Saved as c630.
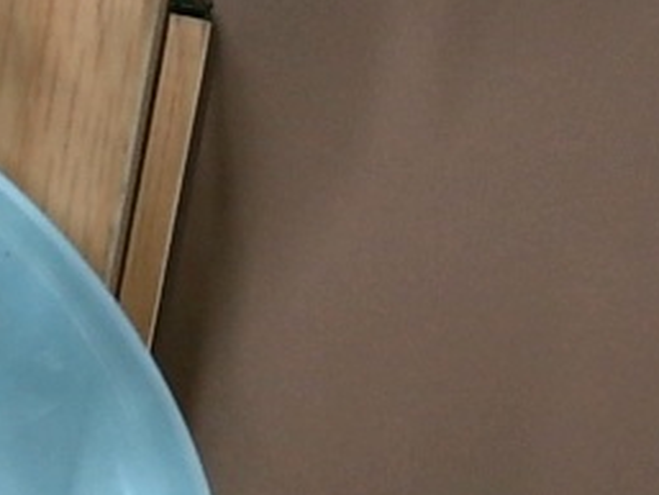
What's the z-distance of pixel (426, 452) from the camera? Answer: 321 mm
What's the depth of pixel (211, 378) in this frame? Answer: 310 mm
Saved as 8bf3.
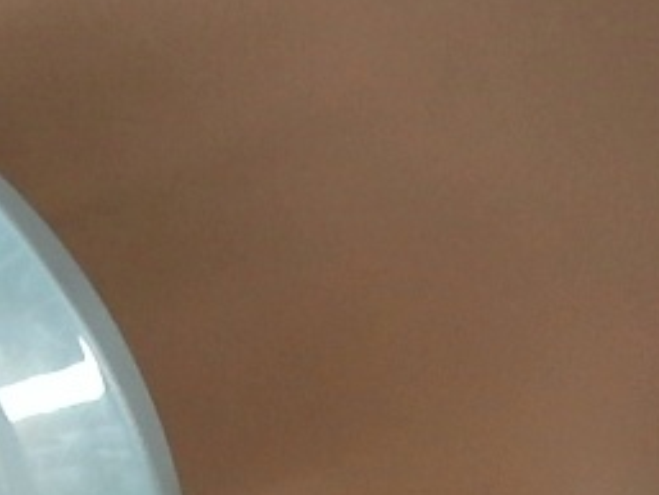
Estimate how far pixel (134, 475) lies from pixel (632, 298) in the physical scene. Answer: 495 mm
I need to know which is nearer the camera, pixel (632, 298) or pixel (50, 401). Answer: pixel (50, 401)
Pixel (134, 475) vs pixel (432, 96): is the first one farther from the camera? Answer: no
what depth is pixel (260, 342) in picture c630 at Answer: 310 mm
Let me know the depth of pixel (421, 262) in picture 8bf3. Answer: 586 mm
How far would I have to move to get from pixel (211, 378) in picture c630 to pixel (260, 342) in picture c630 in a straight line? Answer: 19 mm
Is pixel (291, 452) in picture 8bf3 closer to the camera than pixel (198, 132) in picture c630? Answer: no
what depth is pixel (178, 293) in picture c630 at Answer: 305 mm
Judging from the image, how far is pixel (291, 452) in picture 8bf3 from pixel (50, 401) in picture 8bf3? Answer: 479 mm
